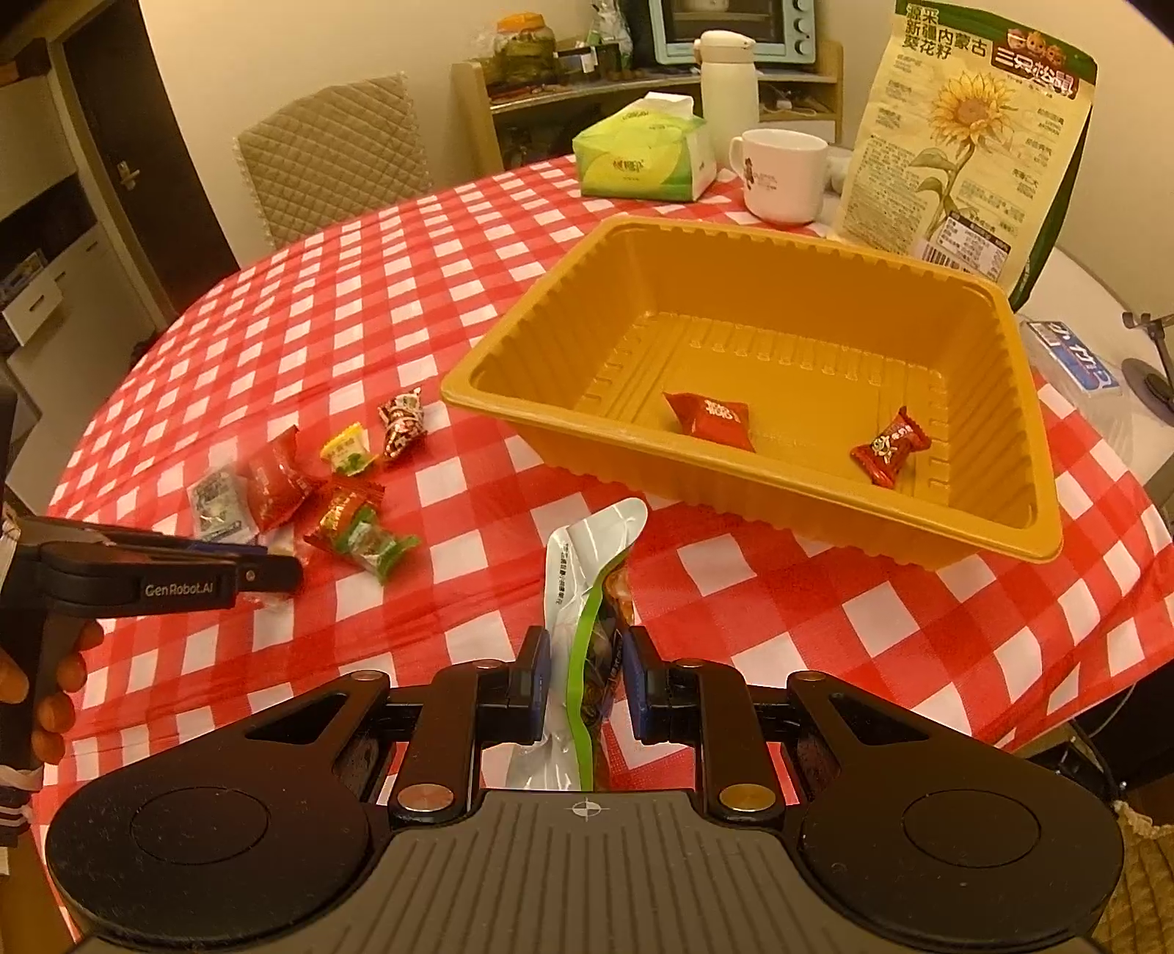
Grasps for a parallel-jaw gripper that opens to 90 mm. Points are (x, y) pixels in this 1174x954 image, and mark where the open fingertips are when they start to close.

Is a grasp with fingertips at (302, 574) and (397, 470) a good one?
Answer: Yes

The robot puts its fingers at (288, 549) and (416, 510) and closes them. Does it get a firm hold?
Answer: Yes

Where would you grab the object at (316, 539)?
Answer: [[340, 580], [394, 474]]

